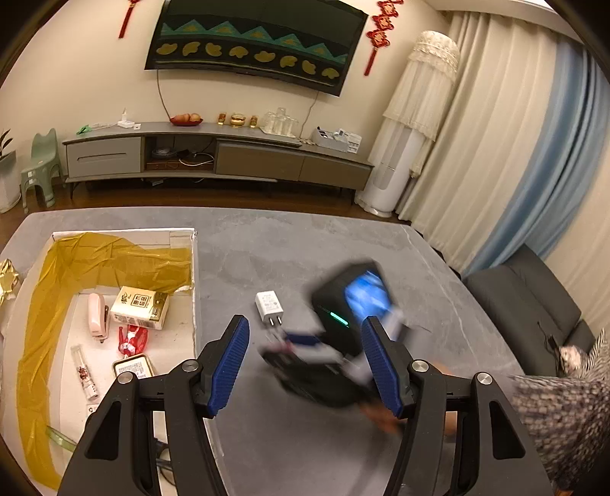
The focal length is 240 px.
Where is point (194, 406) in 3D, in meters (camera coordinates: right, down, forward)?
(-0.035, 0.047, 0.057)

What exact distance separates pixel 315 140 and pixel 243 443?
1895 millimetres

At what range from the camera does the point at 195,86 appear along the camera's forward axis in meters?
1.16

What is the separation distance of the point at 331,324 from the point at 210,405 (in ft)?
0.37

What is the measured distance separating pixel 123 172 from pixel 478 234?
2.48 m

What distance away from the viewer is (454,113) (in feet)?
4.42

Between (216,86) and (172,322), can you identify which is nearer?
(172,322)

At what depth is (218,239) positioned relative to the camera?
0.45 m

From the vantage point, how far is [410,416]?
61mm

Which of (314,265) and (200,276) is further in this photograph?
(314,265)

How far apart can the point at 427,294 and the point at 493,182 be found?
56.25 inches

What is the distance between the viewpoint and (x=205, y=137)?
142.5 cm

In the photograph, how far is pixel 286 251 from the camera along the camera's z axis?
0.48 meters

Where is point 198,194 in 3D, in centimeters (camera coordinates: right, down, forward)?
(-71.8, -43.3, 142.7)

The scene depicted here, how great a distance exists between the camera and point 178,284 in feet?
0.99

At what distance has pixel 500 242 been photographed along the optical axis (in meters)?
1.22

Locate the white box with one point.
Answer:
[195, 275]

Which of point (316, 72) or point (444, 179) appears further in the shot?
point (444, 179)
